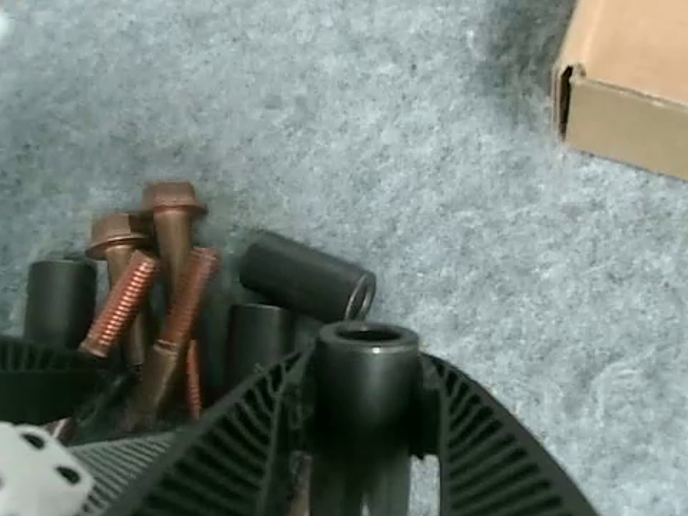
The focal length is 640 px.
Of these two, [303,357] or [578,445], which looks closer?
[303,357]

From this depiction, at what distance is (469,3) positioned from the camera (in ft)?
0.630

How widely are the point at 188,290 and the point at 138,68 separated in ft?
0.279

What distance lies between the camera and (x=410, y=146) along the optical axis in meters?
0.185

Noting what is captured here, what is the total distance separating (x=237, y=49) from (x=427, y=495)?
0.145 metres

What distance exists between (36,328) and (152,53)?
0.094 metres

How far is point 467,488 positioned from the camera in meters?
0.090

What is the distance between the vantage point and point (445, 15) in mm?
193

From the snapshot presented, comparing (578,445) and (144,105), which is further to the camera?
(144,105)

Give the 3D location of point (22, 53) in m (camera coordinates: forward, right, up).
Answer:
(0.231, -0.110, 0.070)

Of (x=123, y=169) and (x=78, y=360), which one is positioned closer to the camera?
(x=78, y=360)

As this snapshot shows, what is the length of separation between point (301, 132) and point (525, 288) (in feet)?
0.266

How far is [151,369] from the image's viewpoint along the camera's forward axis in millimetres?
175

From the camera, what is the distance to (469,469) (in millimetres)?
94

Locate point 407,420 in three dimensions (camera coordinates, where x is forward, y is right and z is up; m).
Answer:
(0.119, 0.012, -0.030)

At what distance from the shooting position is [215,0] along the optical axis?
216 mm

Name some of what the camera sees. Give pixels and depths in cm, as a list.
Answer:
- single sleeve (364, 455): 11.6 cm

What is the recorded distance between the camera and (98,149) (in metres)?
0.213
